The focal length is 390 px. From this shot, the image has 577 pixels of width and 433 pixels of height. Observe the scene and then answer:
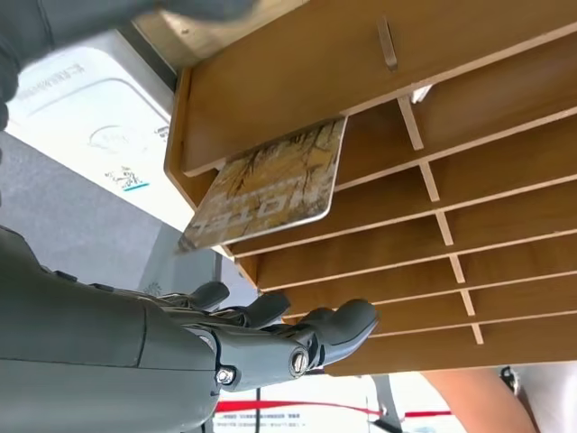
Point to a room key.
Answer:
(275, 185)

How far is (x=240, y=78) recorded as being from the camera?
0.182 metres

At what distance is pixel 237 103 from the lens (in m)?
0.175

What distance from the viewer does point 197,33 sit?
0.191m

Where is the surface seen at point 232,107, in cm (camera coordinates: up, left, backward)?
(4.9, 2.6, -17.5)

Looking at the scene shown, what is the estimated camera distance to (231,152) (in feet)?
0.532

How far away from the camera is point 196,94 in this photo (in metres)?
0.196

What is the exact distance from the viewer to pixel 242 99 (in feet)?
0.572

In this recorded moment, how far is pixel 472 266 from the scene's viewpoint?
0.629ft

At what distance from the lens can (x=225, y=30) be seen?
0.627 feet

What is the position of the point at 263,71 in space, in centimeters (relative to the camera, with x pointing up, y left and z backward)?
(6.5, 1.1, -17.5)
